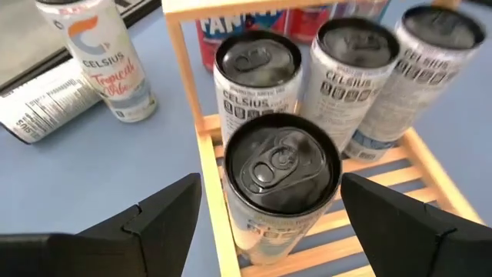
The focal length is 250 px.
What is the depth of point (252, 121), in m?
0.115
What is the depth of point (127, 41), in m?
0.252
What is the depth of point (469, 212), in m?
0.231
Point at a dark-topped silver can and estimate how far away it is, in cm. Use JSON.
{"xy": [282, 164], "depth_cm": 10.7}
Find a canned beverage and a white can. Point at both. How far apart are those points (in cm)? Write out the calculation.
Canned beverage: at (356, 47), depth ≈ 16.1 cm
White can: at (86, 19), depth ≈ 20.7 cm
Difference across the image ≈ 21.0 cm
Depth difference = 20.7 - 16.1 = 4.6 cm
Straight-line distance = √(difference across the image² + depth difference²) = √(21.0² + 4.6²) = 21.5 cm
